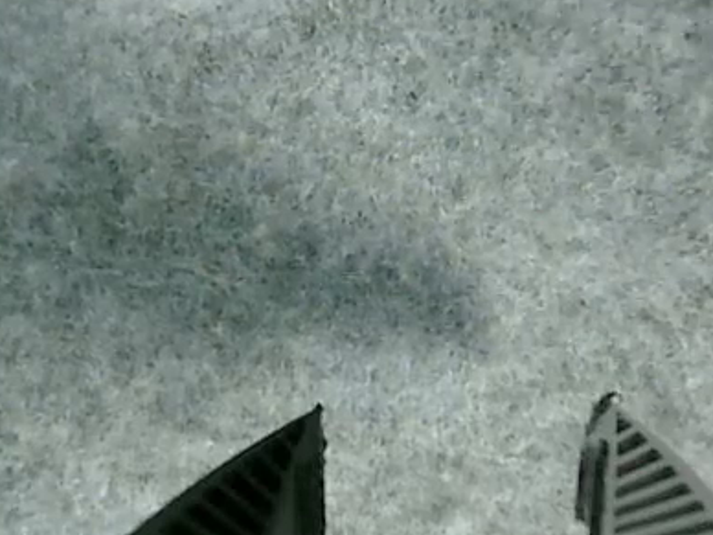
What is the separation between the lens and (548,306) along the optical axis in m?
0.147

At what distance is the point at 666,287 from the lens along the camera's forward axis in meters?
0.145

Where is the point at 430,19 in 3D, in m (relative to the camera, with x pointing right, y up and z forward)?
(0.013, 0.043, 0.146)

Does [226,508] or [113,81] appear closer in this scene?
[226,508]

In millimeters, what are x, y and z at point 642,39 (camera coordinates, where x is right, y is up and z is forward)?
(49, 39, 143)

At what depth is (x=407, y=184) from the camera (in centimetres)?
14.8

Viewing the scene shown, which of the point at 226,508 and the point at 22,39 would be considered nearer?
the point at 226,508

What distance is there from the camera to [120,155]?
153mm

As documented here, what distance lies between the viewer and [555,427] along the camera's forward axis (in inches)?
5.84

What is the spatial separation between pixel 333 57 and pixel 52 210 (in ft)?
0.192

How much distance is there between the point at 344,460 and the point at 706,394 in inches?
2.60

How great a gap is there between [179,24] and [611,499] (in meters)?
0.107

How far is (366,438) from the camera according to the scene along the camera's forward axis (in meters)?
0.152

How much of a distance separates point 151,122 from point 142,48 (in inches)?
0.51

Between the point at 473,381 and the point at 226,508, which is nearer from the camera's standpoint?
the point at 226,508

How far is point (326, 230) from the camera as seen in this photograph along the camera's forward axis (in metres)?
0.150

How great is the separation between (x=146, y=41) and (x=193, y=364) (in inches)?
2.31

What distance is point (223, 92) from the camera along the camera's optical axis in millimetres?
150

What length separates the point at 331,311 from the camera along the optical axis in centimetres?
15.1

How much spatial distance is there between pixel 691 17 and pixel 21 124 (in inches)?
4.69

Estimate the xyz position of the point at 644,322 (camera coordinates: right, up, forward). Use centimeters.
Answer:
(5.1, -1.0, 14.6)
